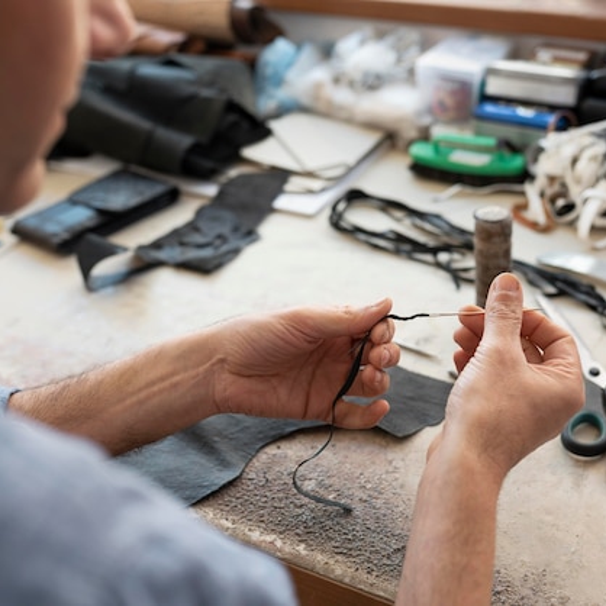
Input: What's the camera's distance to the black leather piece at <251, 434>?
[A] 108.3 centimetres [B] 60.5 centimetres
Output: A
